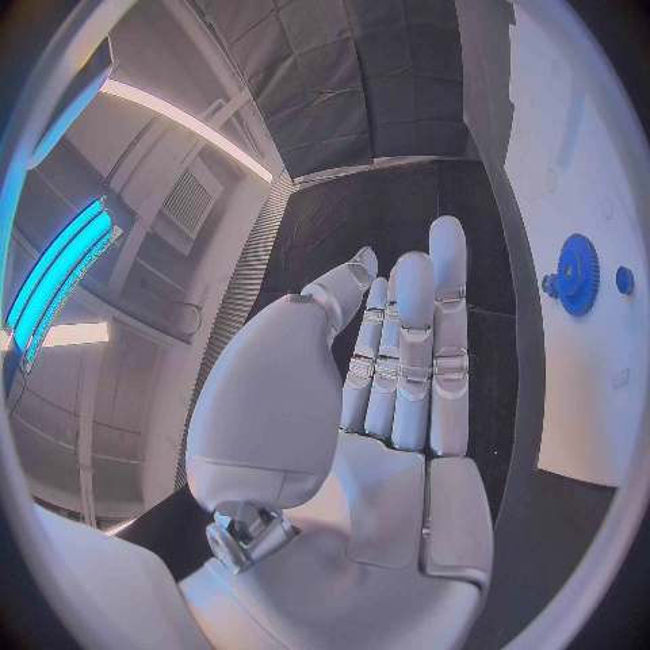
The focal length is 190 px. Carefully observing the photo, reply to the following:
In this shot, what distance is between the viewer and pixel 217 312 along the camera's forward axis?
144.9 cm

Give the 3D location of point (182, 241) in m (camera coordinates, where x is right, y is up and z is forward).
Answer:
(-1.426, 0.667, 1.391)

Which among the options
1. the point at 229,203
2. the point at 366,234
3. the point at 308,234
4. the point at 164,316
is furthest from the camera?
the point at 229,203

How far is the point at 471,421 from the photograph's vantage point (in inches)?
19.52

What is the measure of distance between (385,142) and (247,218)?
1417mm

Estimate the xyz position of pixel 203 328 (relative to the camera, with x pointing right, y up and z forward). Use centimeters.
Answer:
(-109.2, -1.1, 140.3)

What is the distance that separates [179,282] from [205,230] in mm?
489

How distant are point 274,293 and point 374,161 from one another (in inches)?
37.66

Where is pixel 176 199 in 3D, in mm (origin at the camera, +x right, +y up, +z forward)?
(-1391, 937, 1194)

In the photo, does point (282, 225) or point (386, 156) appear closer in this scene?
point (386, 156)

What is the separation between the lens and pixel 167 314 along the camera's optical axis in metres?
1.378

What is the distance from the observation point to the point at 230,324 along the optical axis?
1.267m

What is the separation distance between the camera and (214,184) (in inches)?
57.86

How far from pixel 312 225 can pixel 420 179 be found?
68.9cm

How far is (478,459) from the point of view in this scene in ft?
1.466

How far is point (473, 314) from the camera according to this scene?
58.1 cm

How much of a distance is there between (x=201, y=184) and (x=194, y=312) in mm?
1015

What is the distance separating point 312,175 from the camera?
4.170 ft

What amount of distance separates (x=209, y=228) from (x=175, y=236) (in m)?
0.355

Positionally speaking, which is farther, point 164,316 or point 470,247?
point 164,316

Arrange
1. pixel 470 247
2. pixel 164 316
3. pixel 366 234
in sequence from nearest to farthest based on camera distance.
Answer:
1. pixel 470 247
2. pixel 366 234
3. pixel 164 316

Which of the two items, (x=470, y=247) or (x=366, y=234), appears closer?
(x=470, y=247)

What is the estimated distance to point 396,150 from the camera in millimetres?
863
